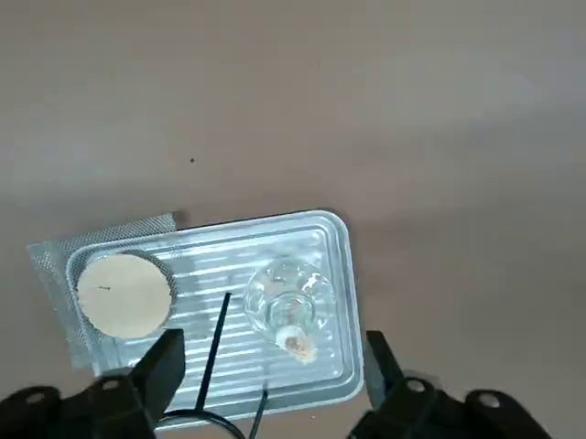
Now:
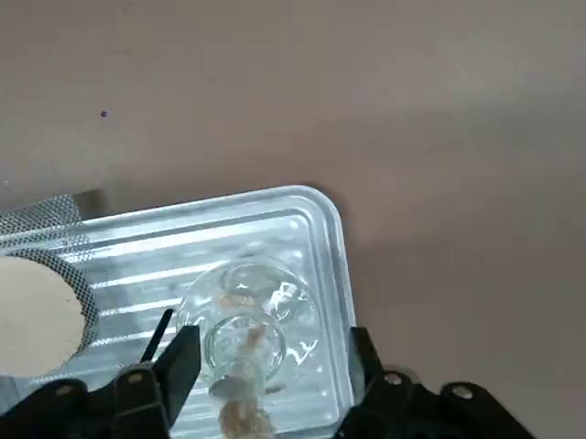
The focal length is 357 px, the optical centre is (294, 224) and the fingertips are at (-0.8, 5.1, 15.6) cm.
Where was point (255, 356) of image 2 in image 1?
[299, 315]
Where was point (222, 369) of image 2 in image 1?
[277, 325]
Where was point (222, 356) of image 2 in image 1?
[277, 317]
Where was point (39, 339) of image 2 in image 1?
[140, 312]
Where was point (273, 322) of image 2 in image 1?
[307, 298]
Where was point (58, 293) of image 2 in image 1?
[156, 279]
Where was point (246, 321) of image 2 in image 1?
[291, 297]
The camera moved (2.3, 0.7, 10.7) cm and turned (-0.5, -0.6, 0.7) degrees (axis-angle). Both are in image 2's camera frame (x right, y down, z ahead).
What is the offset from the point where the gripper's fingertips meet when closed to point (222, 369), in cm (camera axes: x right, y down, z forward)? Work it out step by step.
Same point in image 1: (277, 325)
Lens distortion: small
With the camera's turn undone = (277, 325) rotated by (0.5, 0.6, -0.7) degrees = (282, 322)
Disparity in x = 282 − 222 = 60 px
Pixels from centre = 282 − 294 = -12 px
Depth = (focal length × move right − pixels from centre × move ahead) / disparity = (357 × 2.3 − (-12) × 10.7) / 60 = (821.1 − (-128.4)) / 60 = 949.5 / 60 = 15.8 cm
Right of the camera = (x − centre x) × depth / focal length = (222 − 294) × 15.8 / 357 = -3.2 cm
Down from the camera = (y − centre y) × depth / focal length = (369 − 224) × 15.8 / 357 = 6.4 cm
From the fingertips = (right, down, depth) − fingertips = (-3.2, 6.4, 15.8) − (-0.8, 5.1, 15.6) = (-2.4, 1.3, 0.2) cm
Between the fingers? maybe
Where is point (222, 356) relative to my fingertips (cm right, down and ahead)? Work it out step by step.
Same point in image 1: (277, 317)
Lens distortion: small
With the camera's turn undone = (277, 317) rotated by (0.5, 0.6, -0.7) degrees = (282, 314)
Disparity in x = 282 − 222 = 60 px
Pixels from centre = 282 − 294 = -12 px
Depth = (focal length × move right − pixels from centre × move ahead) / disparity = (357 × 2.3 − (-12) × 10.7) / 60 = (821.1 − (-128.4)) / 60 = 949.5 / 60 = 15.8 cm
Right of the camera = (x − centre x) × depth / focal length = (222 − 294) × 15.8 / 357 = -3.2 cm
Down from the camera = (y − centre y) × depth / focal length = (356 − 224) × 15.8 / 357 = 5.8 cm
From the fingertips = (right, down, depth) − fingertips = (-3.2, 5.8, 15.8) − (-0.8, 5.1, 15.6) = (-2.4, 0.7, 0.2) cm
Between the fingers? maybe
